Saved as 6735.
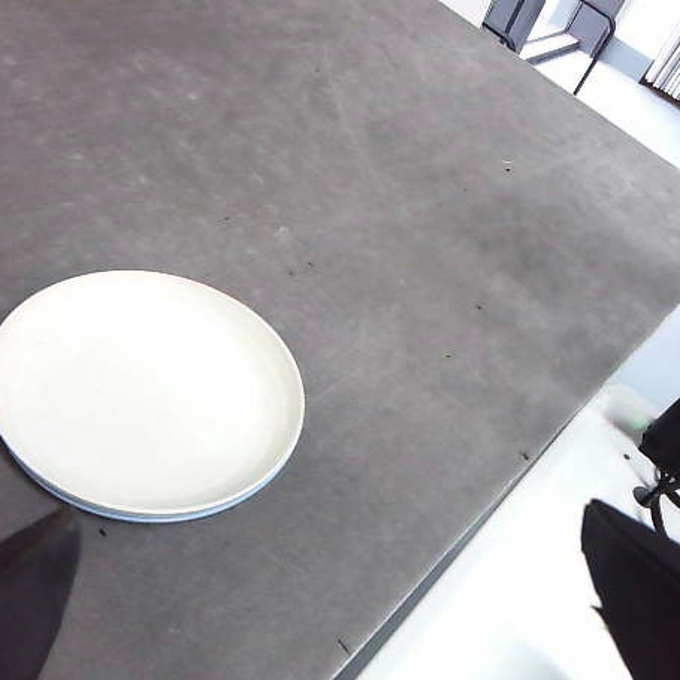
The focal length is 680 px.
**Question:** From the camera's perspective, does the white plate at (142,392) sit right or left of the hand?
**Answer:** left

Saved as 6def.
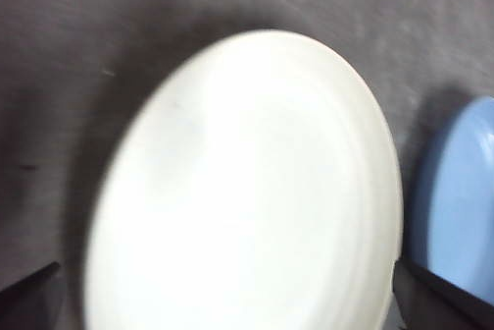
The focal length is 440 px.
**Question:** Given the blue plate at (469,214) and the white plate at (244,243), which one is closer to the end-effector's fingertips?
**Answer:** white plate

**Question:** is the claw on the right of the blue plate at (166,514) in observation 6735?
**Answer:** Yes

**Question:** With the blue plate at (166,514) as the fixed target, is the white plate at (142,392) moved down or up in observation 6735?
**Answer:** down

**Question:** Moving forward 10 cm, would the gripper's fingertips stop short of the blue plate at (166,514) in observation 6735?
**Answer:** Yes

